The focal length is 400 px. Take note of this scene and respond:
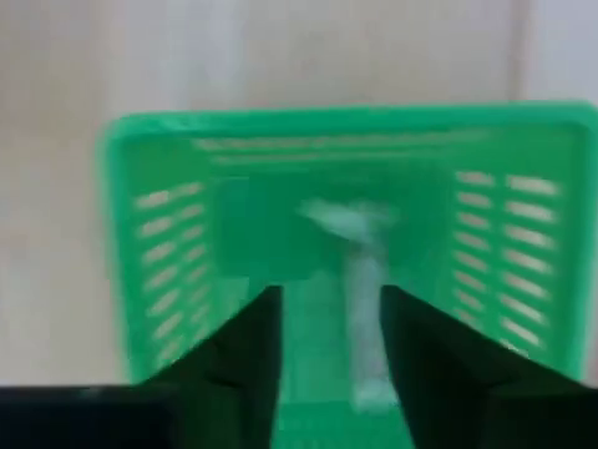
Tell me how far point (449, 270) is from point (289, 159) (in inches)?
2.85

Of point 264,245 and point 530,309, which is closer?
point 530,309

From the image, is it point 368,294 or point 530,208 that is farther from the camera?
point 368,294

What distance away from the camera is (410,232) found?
0.150 m

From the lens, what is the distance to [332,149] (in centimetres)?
14.1

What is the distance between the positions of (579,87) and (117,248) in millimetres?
162

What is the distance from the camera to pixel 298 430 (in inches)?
6.37

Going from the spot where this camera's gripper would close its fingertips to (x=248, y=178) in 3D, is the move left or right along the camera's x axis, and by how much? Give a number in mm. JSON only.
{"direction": "left", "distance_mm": 26}

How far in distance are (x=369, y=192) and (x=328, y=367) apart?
70mm

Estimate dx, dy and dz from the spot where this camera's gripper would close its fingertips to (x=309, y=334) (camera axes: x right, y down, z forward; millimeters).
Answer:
(-4, 22, 46)

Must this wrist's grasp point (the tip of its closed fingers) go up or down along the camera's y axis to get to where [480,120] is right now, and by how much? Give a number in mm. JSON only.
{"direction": "up", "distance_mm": 43}

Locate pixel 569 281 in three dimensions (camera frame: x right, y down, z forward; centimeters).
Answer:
(6.8, 1.4, 10.1)

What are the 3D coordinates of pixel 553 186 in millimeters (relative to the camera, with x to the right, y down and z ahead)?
(64, -10, 102)

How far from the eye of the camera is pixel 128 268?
9.3 cm

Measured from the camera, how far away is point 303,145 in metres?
0.138

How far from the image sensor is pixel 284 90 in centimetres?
13.9

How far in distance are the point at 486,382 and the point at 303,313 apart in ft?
0.325

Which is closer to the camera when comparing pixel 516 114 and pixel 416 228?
pixel 516 114

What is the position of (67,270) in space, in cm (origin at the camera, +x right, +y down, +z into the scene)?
(-8.4, 1.7, 14.4)

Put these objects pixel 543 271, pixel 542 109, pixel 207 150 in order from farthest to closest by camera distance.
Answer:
pixel 207 150, pixel 543 271, pixel 542 109

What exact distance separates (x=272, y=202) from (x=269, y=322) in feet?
0.224

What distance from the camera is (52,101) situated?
134mm

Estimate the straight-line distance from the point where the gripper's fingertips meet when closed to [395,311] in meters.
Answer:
0.022

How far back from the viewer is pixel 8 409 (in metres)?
0.035

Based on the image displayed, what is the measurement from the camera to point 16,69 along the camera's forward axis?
0.132m

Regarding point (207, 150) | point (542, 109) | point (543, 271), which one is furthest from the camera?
point (207, 150)

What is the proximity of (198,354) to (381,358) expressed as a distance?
0.354 ft
